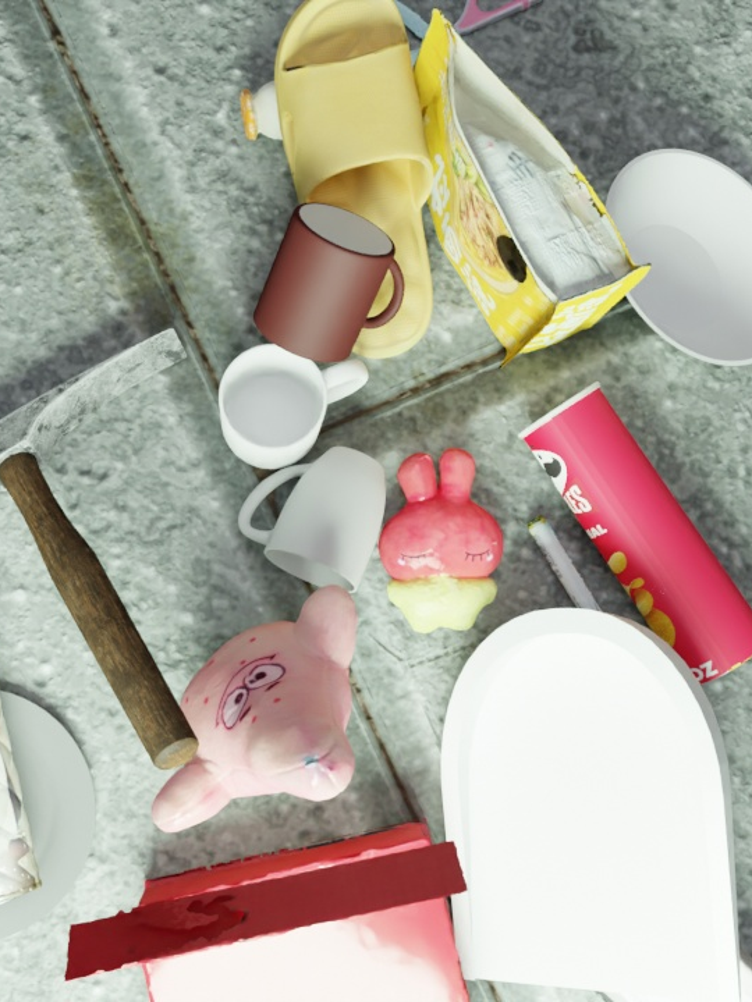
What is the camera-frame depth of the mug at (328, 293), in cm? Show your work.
Opposite edges: (361, 216), (307, 359)
True size across the line of sight ≈ 10.5 cm
Size in pixels = √((361 - 307)² + (359 - 216)²) = 153 px
Focal length ≈ 1280 px
Depth = focal length · true size / size in pixels = 1280 · 10.5 / 153 = 87.8 cm
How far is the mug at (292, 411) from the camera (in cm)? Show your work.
Opposite edges: (219, 383), (366, 382)
True size across the line of sight ≈ 10.5 cm
Size in pixels = √((366 - 219)² + (383 - 382)²) = 147 px
Depth = focal length · true size / size in pixels = 1280 · 10.5 / 147 = 91.4 cm
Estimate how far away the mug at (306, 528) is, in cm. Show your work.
Opposite edges: (238, 516), (384, 516)
True size across the line of sight ≈ 10.5 cm
Size in pixels = 384 - 238 = 146 px
Depth = focal length · true size / size in pixels = 1280 · 10.5 / 146 = 92.1 cm
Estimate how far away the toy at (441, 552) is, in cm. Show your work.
Opposite edges: (451, 447), (451, 630)
True size across the line of sight ≈ 13.3 cm
Size in pixels = 630 - 447 = 183 px
Depth = focal length · true size / size in pixels = 1280 · 13.3 / 183 = 93.0 cm
